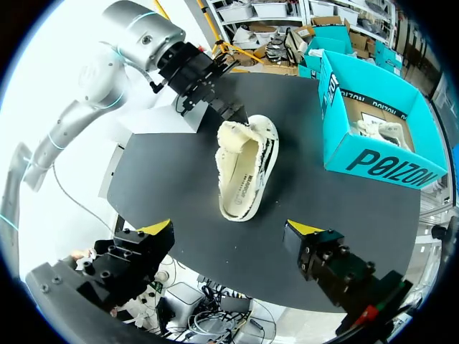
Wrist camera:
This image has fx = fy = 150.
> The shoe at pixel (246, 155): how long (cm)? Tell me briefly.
Roughly 19.3 centimeters.
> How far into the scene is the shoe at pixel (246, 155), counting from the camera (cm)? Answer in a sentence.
The depth is 34.6 centimeters.
